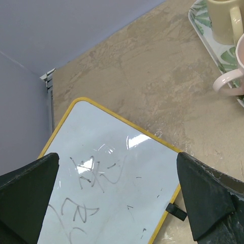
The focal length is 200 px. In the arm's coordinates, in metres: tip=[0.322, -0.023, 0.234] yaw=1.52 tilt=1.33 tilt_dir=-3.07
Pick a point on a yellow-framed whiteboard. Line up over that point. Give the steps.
Yellow-framed whiteboard: at (110, 172)
Going straight down, the gripper lands at: (184, 192)
Error right in the image ≈ -0.088 m
Error up in the image ≈ 0.026 m
Image right, in the arm's axes = (cos(yaw), sin(yaw)) = (cos(1.52), sin(1.52)) = (0.051, 0.999)
Image up, in the arm's axes = (-sin(yaw), cos(yaw)) = (-0.999, 0.051)
Move = error right × image right + error up × image up = -0.088 × (0.051, 0.999) + 0.026 × (-0.999, 0.051) = (-0.030, -0.087) m
Target = tip + move = (0.322, -0.023) + (-0.030, -0.087) = (0.292, -0.110) m
Length of the move = √((-0.030)² + (-0.087)²) = 0.092 m
Lined up to begin with (within 0.02 m)? 0.092 ≥ 0.02, so no
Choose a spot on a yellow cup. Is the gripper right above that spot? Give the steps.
Yellow cup: at (225, 20)
Going straight down, the gripper lands at: (184, 192)
Error right in the image ≈ 0.120 m
Error up in the image ≈ 0.252 m
Image right, in the arm's axes = (cos(yaw), sin(yaw)) = (cos(1.52), sin(1.52)) = (0.051, 0.999)
Image up, in the arm's axes = (-sin(yaw), cos(yaw)) = (-0.999, 0.051)
Move = error right × image right + error up × image up = 0.120 × (0.051, 0.999) + 0.252 × (-0.999, 0.051) = (-0.246, 0.133) m
Target = tip + move = (0.322, -0.023) + (-0.246, 0.133) = (0.076, 0.110) m
Length of the move = √((-0.246)² + 0.133²) = 0.280 m
Lined up (within 0.02 m)? 0.280 ≥ 0.02, so no
